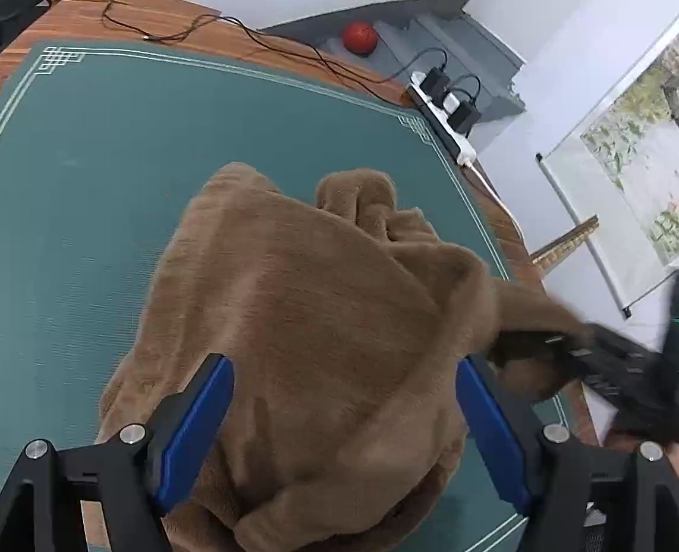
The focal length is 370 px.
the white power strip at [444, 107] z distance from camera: 72.4 cm
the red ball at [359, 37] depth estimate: 172.5 cm
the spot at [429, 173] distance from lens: 59.9 cm
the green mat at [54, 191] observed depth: 26.4 cm
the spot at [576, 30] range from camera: 111.9 cm
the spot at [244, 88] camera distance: 48.7 cm
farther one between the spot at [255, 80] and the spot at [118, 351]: The spot at [255, 80]
